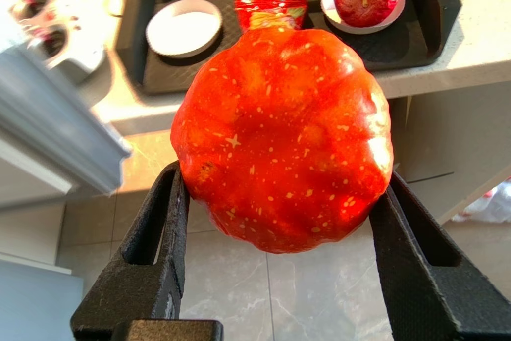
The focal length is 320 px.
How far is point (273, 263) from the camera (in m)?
1.151
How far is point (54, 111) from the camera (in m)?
0.318
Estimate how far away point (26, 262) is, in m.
0.962
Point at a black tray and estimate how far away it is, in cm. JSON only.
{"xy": [405, 46], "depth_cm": 39.0}
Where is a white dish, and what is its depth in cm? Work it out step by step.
Position in the image: (183, 28)
Opposite edges: (146, 28), (219, 28)
Size in the image = 219 − 146 = 73 px
True size ≈ 11.0 cm
Depth = focal length × true size / size in the image = 320 × 11.0 / 73 = 48.2 cm
